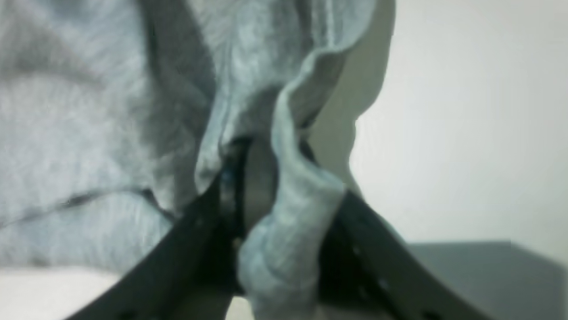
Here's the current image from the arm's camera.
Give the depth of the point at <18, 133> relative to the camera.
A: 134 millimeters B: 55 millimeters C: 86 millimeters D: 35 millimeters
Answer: A
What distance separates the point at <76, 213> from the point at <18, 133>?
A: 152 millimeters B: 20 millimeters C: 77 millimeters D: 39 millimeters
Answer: D
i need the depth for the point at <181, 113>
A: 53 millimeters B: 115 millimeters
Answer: B
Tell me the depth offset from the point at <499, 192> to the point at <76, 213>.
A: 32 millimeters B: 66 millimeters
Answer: A
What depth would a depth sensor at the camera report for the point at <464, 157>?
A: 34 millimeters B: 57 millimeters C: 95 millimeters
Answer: C
